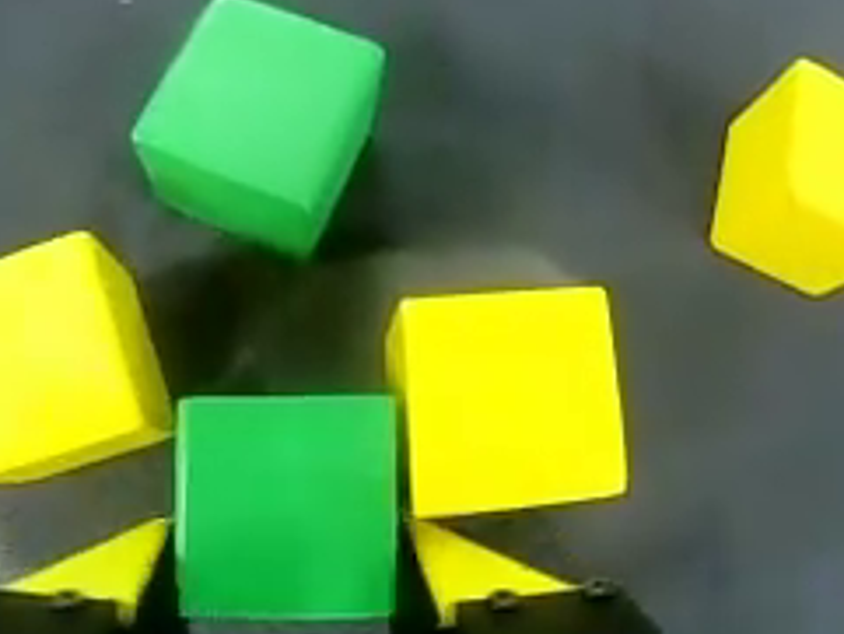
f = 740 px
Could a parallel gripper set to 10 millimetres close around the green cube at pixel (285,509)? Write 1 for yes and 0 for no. 0
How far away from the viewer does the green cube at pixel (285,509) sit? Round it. The camera is 9 centimetres from the green cube at pixel (285,509).
